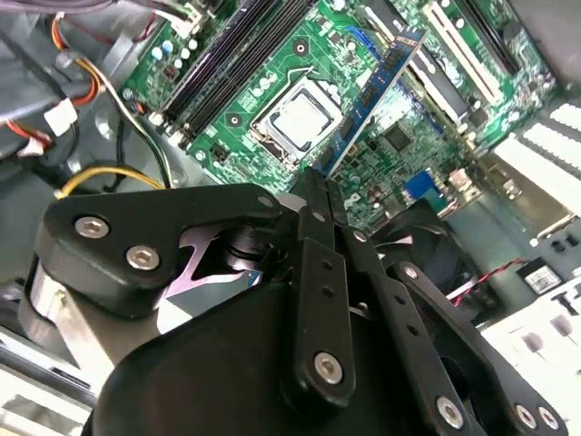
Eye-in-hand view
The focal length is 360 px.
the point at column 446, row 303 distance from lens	114 millimeters
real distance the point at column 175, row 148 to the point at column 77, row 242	257 millimeters
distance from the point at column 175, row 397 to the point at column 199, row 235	47 millimeters
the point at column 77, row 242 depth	70 millimeters
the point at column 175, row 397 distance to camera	55 millimeters
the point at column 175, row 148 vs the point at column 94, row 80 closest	The point at column 94, row 80
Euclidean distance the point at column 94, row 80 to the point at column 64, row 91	32 millimeters
